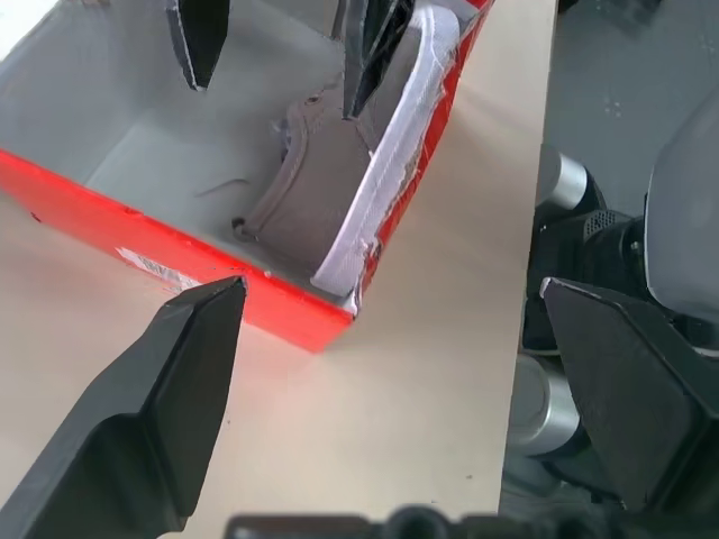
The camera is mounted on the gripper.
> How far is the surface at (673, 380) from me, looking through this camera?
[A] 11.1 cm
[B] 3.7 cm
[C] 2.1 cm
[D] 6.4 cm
[D] 6.4 cm
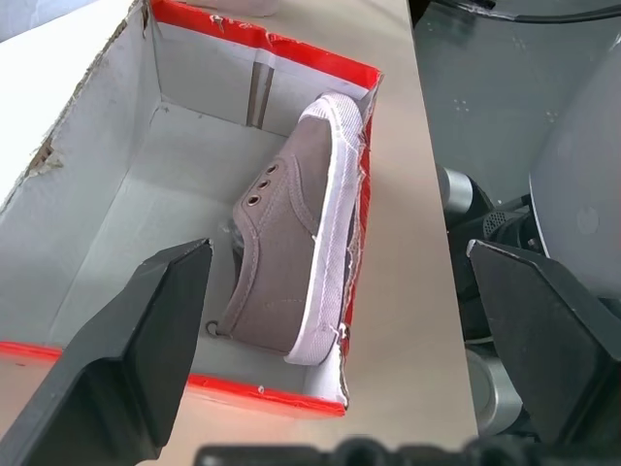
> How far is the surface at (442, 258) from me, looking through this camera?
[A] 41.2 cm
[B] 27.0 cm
[B] 27.0 cm
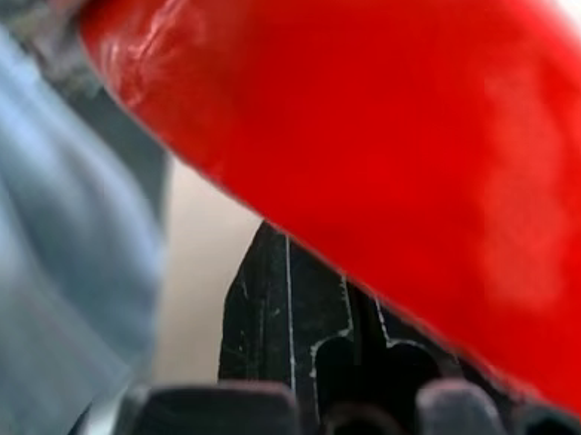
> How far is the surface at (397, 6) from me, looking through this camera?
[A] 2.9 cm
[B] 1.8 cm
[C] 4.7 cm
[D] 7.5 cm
[D] 7.5 cm
